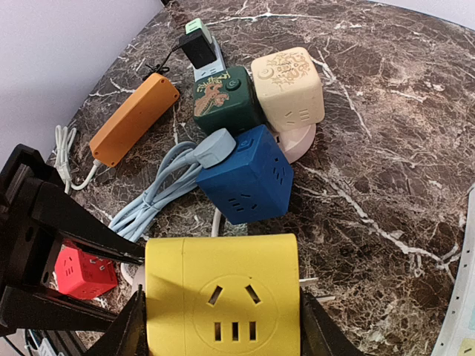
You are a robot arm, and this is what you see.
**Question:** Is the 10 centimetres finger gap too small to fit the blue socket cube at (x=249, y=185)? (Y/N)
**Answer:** N

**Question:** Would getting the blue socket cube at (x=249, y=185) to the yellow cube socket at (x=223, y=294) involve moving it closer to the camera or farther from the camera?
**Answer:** closer

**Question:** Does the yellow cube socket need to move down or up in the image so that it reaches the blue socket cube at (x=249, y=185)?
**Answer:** up

